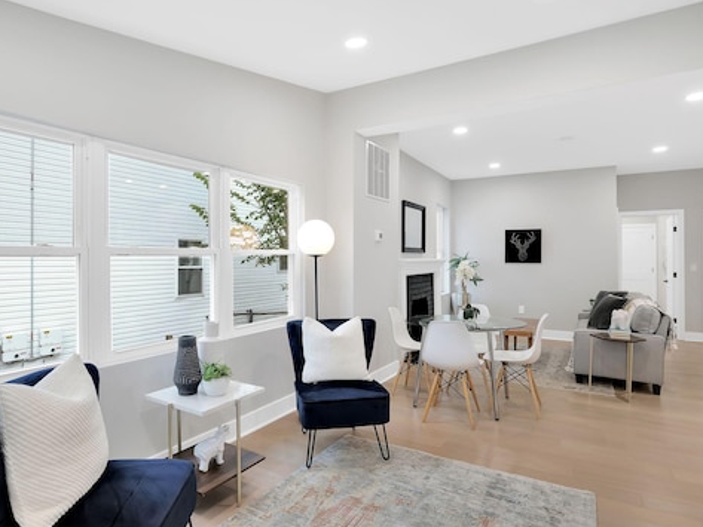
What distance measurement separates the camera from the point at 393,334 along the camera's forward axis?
15.1 feet

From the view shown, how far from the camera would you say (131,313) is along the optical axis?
8.60ft

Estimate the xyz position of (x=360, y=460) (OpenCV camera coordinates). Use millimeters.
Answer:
(49, 1280, 2818)

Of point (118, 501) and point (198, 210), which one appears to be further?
point (198, 210)

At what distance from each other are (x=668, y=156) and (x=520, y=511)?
5758 mm

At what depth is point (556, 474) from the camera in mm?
2723

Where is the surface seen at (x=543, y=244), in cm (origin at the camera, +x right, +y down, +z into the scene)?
(308, -31, 723)

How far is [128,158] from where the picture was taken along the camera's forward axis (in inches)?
102

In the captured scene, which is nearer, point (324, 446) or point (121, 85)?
point (121, 85)

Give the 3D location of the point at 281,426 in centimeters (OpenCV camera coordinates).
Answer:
(-55, 128, 336)

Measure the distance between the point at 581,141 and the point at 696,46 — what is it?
2696 mm

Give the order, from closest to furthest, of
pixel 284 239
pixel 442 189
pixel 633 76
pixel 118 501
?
pixel 118 501
pixel 633 76
pixel 284 239
pixel 442 189

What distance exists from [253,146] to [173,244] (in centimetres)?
100

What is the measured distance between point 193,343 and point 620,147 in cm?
560

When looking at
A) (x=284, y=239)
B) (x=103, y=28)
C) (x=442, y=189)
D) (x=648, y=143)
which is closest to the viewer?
(x=103, y=28)

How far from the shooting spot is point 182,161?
286cm

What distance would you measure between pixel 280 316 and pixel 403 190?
2844 mm

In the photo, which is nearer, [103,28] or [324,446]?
[103,28]

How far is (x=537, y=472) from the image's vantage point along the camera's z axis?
8.97ft

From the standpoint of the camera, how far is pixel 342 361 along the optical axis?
2.95 m

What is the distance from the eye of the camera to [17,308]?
6.94 ft

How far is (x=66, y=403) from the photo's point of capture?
1.51 meters

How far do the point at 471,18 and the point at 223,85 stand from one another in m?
1.72
